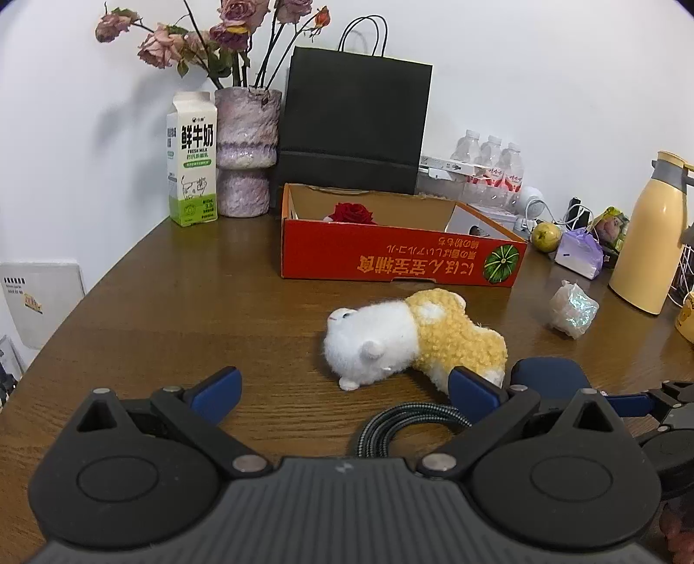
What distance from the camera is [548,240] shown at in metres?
0.59

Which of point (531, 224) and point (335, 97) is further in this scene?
point (531, 224)

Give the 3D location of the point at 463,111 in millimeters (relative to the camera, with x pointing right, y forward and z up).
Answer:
(265, 615, 400)

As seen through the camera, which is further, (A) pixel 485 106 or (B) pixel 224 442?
(A) pixel 485 106

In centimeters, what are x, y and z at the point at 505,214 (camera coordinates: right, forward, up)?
(33.6, 60.8, 15.6)

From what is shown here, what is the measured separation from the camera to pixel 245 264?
387 millimetres

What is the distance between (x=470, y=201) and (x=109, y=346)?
0.70 meters

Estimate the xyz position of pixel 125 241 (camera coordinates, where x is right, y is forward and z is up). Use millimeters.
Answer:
(-532, 645, 115)

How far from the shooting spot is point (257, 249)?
0.44 m

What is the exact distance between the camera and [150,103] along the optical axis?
0.51 m

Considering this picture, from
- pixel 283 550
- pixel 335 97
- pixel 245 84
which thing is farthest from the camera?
pixel 335 97

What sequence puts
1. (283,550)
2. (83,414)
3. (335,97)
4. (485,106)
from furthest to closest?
(485,106)
(335,97)
(83,414)
(283,550)

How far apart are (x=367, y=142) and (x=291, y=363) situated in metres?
0.43

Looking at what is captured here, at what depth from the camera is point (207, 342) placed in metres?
0.25

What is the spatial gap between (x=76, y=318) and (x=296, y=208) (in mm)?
392

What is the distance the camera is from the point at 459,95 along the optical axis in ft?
1.95

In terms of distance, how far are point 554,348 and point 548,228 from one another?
0.42 meters

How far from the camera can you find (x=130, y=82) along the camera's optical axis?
1.562ft

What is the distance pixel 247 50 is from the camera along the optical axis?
1.269 ft

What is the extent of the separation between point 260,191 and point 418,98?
1.090 ft

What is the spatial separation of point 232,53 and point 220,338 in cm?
44.3

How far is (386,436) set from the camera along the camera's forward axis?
178mm

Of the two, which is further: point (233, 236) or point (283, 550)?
point (233, 236)
